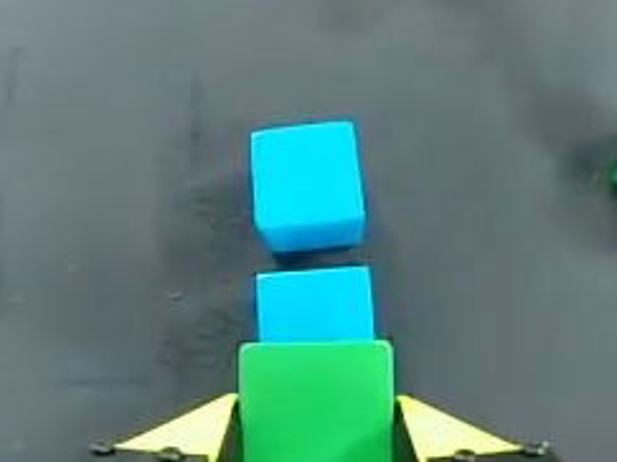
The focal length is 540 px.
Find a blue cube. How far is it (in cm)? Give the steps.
Pixel: (305, 166)
Endpoints: (255, 192), (361, 183)
Apparent span = √((361 - 255)² + (192 - 183)²) = 106 px
Physical span ≈ 3.0 cm
Distance = focal length · physical span / apparent span = 540 · 3.0 / 106 = 15.3 cm
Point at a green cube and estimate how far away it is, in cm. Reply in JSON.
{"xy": [318, 399], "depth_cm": 9.7}
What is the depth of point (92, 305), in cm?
17.0
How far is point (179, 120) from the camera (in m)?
0.190
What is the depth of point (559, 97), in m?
0.188
